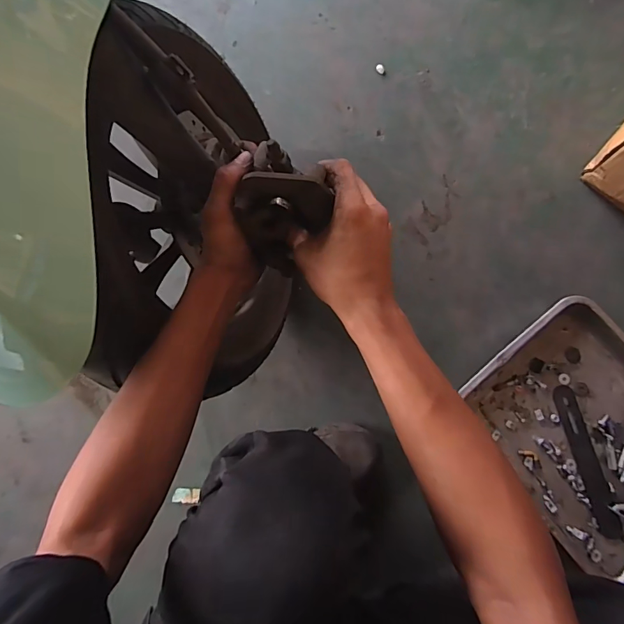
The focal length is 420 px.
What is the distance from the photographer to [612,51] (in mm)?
676

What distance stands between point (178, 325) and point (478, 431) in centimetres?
26.4

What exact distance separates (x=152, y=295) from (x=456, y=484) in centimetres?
34.8

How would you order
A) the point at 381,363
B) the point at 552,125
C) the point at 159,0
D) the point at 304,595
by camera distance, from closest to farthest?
the point at 304,595, the point at 381,363, the point at 552,125, the point at 159,0

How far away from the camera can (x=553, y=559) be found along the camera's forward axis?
30.8 centimetres

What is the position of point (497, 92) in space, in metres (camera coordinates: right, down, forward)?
(0.337, -0.399, 0.710)

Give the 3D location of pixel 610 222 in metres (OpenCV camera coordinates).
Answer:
(0.513, -0.155, 0.678)

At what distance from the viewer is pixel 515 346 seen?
25.49 inches

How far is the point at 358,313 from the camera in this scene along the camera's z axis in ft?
1.127

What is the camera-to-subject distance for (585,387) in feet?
2.193

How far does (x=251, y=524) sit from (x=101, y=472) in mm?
149

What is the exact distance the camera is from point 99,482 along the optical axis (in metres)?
0.351

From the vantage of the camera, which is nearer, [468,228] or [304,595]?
[304,595]

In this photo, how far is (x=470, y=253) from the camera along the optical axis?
705 millimetres

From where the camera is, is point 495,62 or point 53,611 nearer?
point 53,611

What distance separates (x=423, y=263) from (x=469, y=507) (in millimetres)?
473

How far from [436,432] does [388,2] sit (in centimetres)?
79.8

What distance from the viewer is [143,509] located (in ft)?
1.222

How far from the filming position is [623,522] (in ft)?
2.131

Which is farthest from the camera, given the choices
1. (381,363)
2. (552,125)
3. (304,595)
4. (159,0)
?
(159,0)

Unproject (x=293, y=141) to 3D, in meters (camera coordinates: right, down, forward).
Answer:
(-0.031, -0.304, 0.726)

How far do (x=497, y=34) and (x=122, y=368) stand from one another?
823mm
